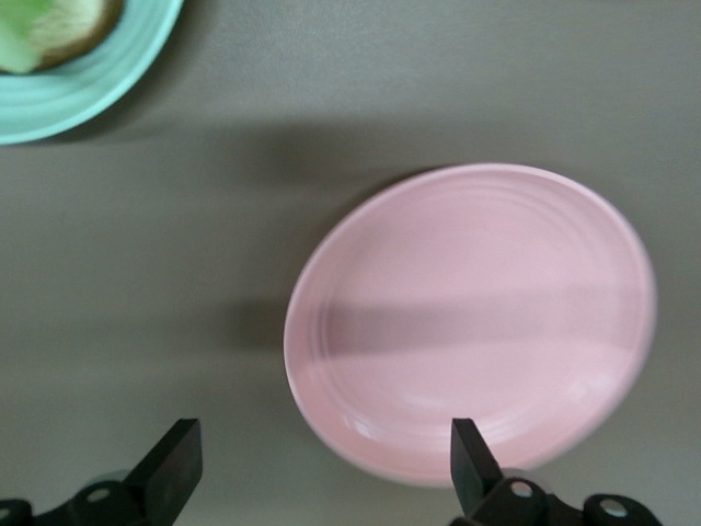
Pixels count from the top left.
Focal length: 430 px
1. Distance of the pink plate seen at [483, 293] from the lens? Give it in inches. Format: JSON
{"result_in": 9.4}
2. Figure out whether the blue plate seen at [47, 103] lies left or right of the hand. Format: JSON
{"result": "left"}
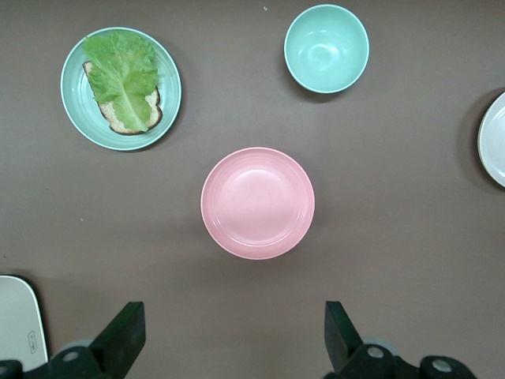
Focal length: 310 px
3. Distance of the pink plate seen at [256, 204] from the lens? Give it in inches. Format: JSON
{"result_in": 21.9}
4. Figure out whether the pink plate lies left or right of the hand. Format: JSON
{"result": "right"}
